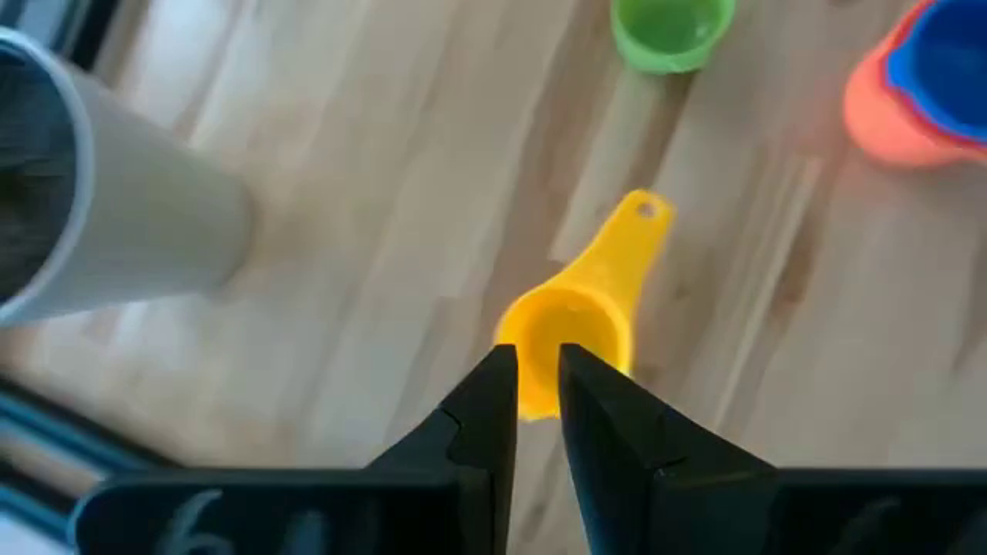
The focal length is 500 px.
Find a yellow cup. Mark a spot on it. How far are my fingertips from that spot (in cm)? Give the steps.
Where the fingertips would meet: pixel (543, 369), depth ≈ 11.0 cm
Yellow cup: pixel (577, 309), depth ≈ 28.2 cm
Forward = object depth − fingertip depth = 28.2 − 11.0 = 17.2 cm
Right of the fingertips ≈ 3.5 cm
Down from the fingertips ≈ -0.4 cm
Distance = √(forward² + right² + down²) = √(17.2² + 3.5² + (-0.4)²) = 17.6 cm
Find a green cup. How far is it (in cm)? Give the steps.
Pixel: (670, 31)
Opposite edges: (616, 37), (720, 37)
Size in pixels = 720 − 616 = 104 px
True size ≈ 5.8 cm
Distance = focal length × true size / size in pixels = 500 × 5.8 / 104 = 27.9 cm
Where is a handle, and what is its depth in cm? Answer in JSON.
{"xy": [608, 270], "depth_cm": 27.3}
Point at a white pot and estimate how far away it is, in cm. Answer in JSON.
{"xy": [156, 233], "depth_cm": 24.9}
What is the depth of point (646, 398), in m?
0.08
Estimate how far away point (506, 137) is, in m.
0.32
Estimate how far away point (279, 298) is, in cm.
33.9
